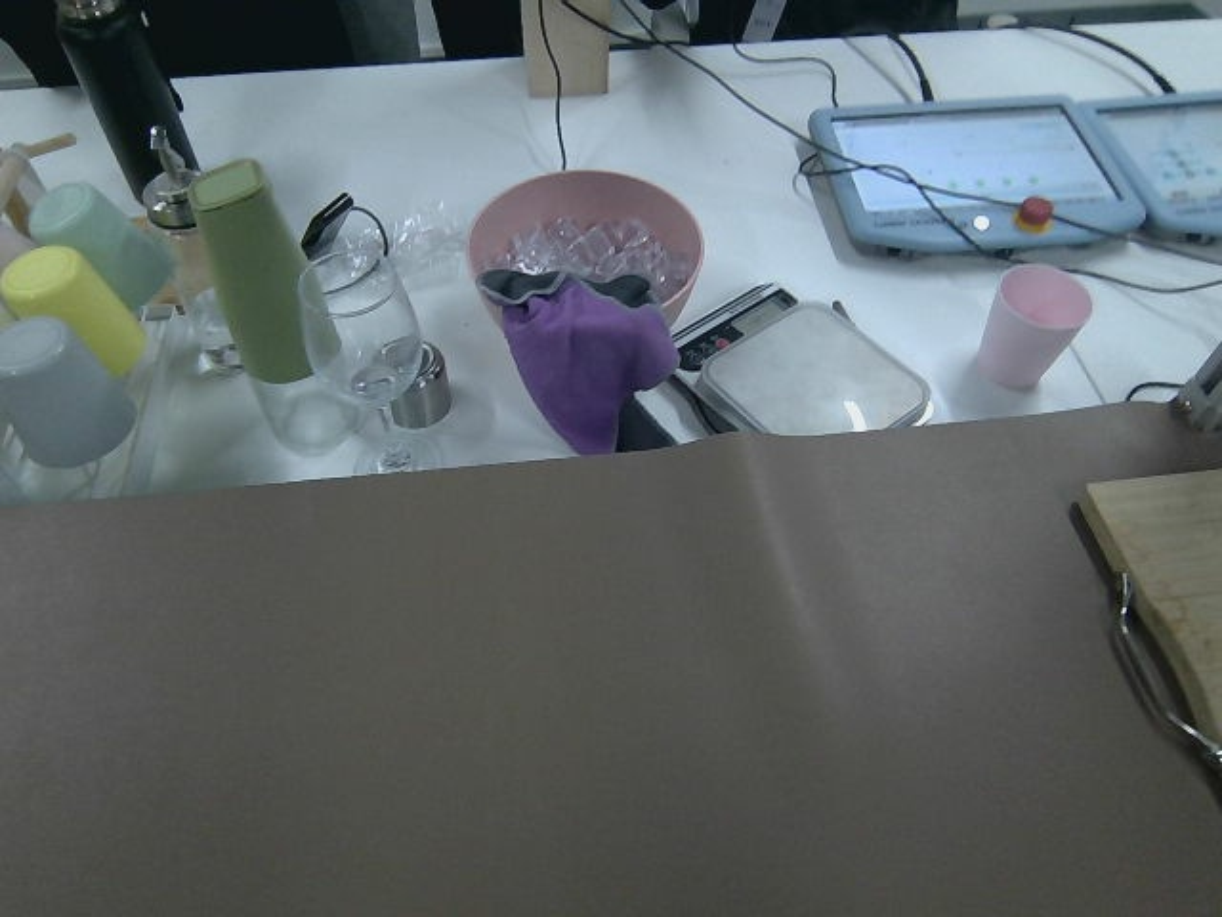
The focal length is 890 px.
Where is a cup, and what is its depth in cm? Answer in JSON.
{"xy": [1041, 306], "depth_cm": 74.9}
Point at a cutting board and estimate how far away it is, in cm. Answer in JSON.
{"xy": [1156, 526], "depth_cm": 54.5}
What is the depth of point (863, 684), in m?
0.50
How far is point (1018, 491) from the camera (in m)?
0.58
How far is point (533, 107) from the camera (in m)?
1.03
